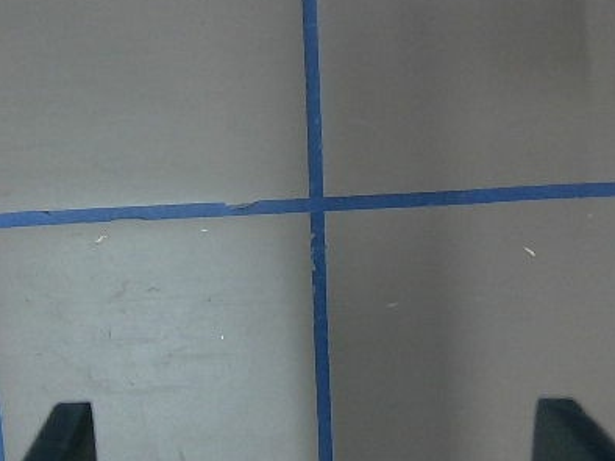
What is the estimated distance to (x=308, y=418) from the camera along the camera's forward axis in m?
0.525

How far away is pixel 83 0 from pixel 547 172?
337mm

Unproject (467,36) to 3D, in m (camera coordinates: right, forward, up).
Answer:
(0.107, 0.501, 0.131)

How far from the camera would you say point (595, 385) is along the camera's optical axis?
530mm

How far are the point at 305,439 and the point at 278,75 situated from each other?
10.19 inches

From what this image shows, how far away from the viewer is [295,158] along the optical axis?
0.504 metres

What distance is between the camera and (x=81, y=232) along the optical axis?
503 mm

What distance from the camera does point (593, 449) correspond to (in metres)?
0.123

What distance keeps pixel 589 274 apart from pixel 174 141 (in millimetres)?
303

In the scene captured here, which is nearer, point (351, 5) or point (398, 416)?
point (351, 5)

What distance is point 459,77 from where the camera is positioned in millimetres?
504

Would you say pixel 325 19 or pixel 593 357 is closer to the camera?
pixel 325 19

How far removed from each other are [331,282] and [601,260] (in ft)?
0.617

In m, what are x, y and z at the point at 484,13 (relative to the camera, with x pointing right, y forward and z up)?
(0.118, 0.500, 0.146)

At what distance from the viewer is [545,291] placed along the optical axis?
522 mm

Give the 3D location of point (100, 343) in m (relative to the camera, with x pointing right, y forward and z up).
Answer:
(-0.148, 0.512, -0.080)

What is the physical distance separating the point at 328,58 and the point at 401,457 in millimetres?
287

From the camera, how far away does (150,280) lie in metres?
0.509

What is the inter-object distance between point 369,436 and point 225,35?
0.985 ft

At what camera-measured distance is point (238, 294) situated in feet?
1.683
